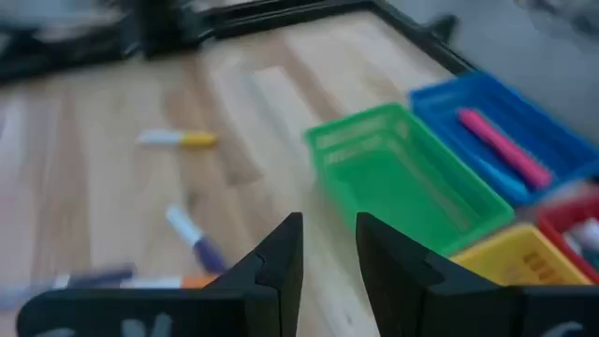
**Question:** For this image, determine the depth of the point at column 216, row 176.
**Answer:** 12.7 inches

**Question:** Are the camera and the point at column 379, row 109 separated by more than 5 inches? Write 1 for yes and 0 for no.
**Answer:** 1

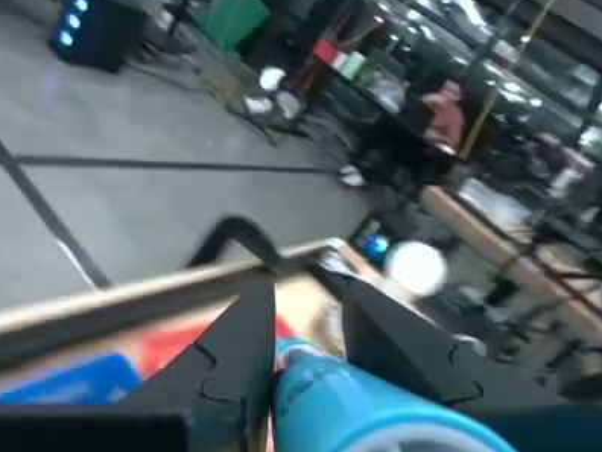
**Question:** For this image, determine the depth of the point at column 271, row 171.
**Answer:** 149.7 inches

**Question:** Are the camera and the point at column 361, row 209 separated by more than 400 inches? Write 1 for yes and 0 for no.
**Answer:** 0

